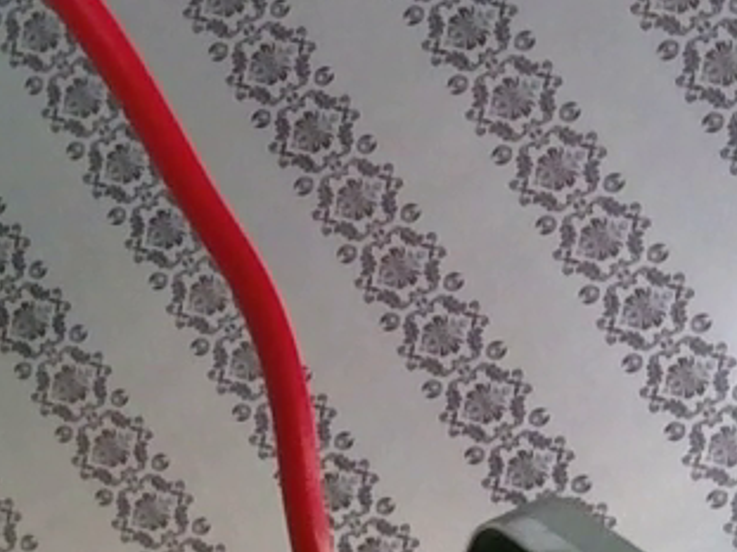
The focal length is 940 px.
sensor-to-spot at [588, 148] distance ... 0.677 m.
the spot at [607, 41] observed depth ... 0.670 m.
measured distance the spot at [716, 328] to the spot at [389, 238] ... 0.244 m.
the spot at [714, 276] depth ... 0.677 m.
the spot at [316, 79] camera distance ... 0.689 m.
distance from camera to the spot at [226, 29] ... 0.692 m.
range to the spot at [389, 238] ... 0.695 m.
